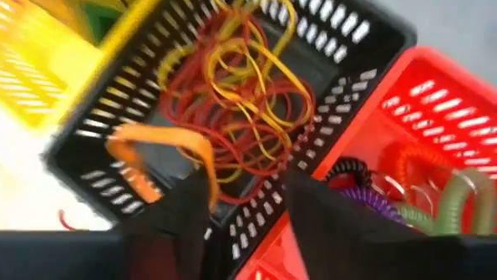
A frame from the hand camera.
Operator: Quick one: lateral offset from the jaws to the yellow basket located at (30, 61), in centimeters? A rough figure will do.
Robot: left: 15 centimetres
Operator: How far ahead along the tool axis is the black basket located at (351, 40) from the TCP, in centimeters? A rough figure will do.
Robot: 5 centimetres
Operator: What's the left-right and up-down distance between where the gripper is pointing and the black basket located at (351, 40), in centimeters? A rough figure will do.
Robot: right: 5 centimetres; up: 5 centimetres
